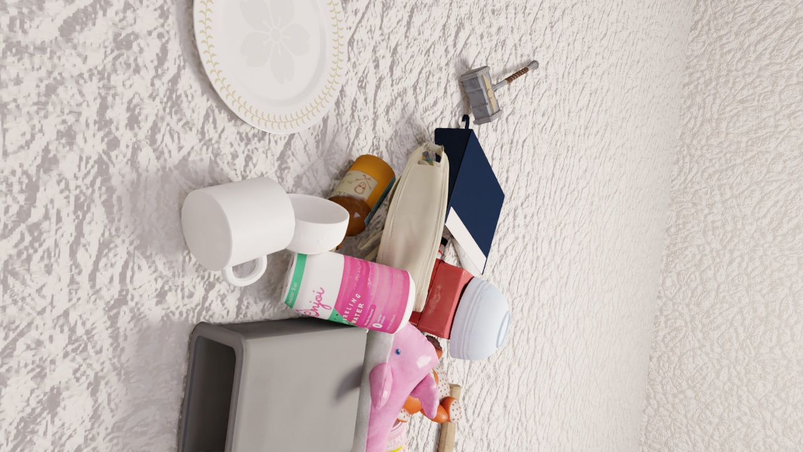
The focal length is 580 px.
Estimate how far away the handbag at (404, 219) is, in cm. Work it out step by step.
Edges: (448, 161), (414, 305)
Real size ≈ 22.3 cm
Size in the image = √((448 − 414)² + (305 − 161)²) = 148 px
Distance from the camera = focal length × real size ÷ size in the image = 580 × 22.3 ÷ 148 = 87.4 cm
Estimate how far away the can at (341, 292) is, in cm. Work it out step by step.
Edges: (286, 276), (413, 304)
Real size ≈ 17.4 cm
Size in the image = √((413 − 286)² + (304 − 276)²) = 130 px
Distance from the camera = focal length × real size ÷ size in the image = 580 × 17.4 ÷ 130 = 77.6 cm
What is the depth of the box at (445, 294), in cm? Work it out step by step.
Edges: (454, 265), (427, 332)
Real size ≈ 12.8 cm
Size in the image = √((454 − 427)² + (332 − 265)²) = 72 px
Distance from the camera = focal length × real size ÷ size in the image = 580 × 12.8 ÷ 72 = 103.1 cm
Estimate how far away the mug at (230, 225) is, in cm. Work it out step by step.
Edges: (181, 228), (295, 228)
Real size ≈ 13.0 cm
Size in the image = 295 − 181 = 114 px
Distance from the camera = focal length × real size ÷ size in the image = 580 × 13.0 ÷ 114 = 66.1 cm
